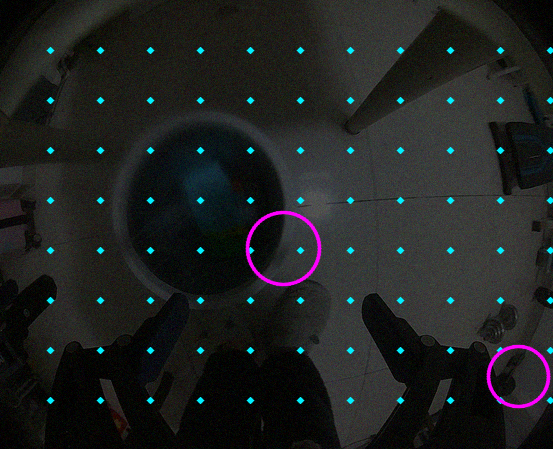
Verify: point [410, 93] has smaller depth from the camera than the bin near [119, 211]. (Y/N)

Y.

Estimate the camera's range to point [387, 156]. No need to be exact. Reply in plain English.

The scene depth at point [387, 156] is 455 millimeters.

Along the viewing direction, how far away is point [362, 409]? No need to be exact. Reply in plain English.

From the viewpoint of this photo, point [362, 409] is 601 millimeters away.

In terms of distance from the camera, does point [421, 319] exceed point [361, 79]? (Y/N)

Y.

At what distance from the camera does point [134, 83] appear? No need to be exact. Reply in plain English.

Point [134, 83] appears at a camera distance of 402 millimeters.

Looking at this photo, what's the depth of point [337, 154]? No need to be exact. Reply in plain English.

Along the camera's viewing axis, point [337, 154] is 454 millimeters out.

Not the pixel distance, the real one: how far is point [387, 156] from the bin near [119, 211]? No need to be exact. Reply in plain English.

The distance of point [387, 156] from the bin near [119, 211] is about 567 millimeters.

